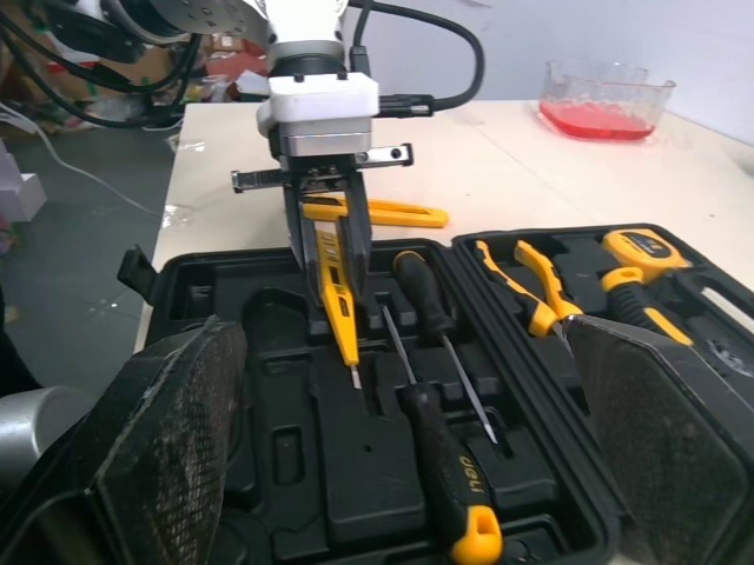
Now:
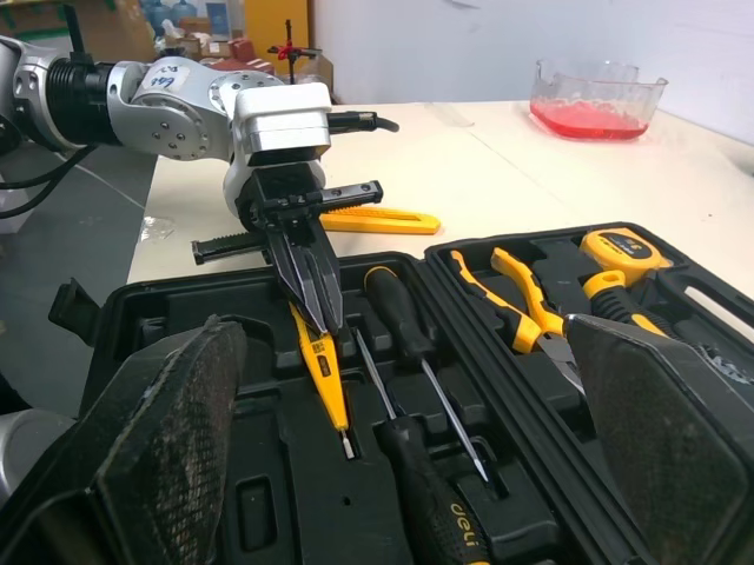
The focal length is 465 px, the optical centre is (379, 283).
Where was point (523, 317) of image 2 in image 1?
[541, 304]
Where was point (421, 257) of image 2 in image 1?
[448, 244]
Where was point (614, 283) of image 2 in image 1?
[631, 278]
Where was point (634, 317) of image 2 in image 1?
[647, 310]
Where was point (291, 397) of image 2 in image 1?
[321, 361]
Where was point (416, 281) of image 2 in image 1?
[442, 266]
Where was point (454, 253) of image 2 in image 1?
[479, 243]
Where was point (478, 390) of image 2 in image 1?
[493, 365]
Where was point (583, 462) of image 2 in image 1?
[585, 432]
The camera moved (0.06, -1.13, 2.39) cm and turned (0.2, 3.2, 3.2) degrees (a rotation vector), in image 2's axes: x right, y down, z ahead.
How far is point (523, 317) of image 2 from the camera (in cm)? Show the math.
Same point in image 1: (541, 304)
Lens distortion: small
Corrected for the turn = (541, 304) rotated by (-0.2, -3.2, -3.2) degrees = (513, 297)
Parallax in y = 297 - 317 = -20 px
Pixels from centre = 297 - 283 = 14 px
Depth = (focal length * move down - pixels from centre * move ahead) / parallax = (465 * (-1.13) - 14 * 2.39) / (-20) = (-525.45 - 33.46) / (-20) = -558.91 / (-20) = 27.9 cm
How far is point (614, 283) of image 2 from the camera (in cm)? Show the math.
Same point in image 1: (631, 278)
Lens distortion: small
Corrected for the turn = (631, 278) rotated by (-0.2, -3.2, -3.2) degrees = (598, 267)
Parallax in x = 598 - 614 = -16 px
Pixels from centre = 598 - 379 = 219 px
Depth = (focal length * move right - pixels from centre * move ahead) / parallax = (465 * 0.06 - 219 * 2.39) / (-16) = (27.9 - 523.41) / (-16) = -495.51 / (-16) = 31.0 cm
